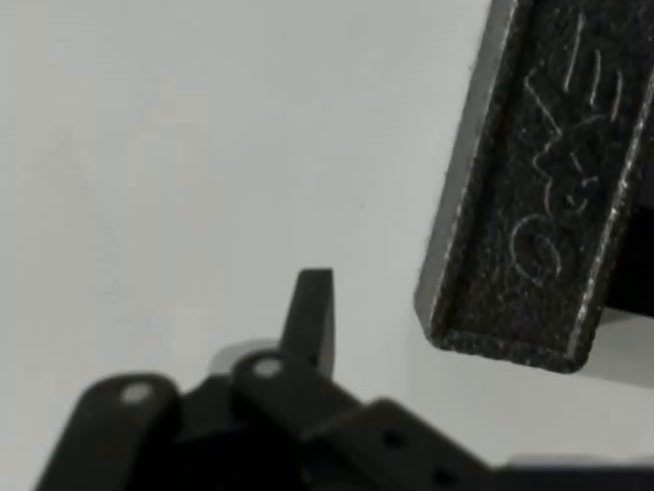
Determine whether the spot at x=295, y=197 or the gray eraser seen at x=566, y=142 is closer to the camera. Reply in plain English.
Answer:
The gray eraser seen at x=566, y=142 is in front.
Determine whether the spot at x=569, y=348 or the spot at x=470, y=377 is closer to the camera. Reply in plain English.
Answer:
The spot at x=569, y=348 is in front.
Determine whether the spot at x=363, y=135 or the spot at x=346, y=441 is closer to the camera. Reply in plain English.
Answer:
The spot at x=346, y=441 is in front.
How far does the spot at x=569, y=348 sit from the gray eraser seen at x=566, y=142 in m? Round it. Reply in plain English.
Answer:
Around 0.06 m, point to point.
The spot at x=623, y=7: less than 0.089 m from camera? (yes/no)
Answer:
No
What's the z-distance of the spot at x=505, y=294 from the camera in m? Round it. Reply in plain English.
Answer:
It's roughly 0.21 m from the lens.
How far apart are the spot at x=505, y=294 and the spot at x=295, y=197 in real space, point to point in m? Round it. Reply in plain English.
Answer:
approx 0.07 m
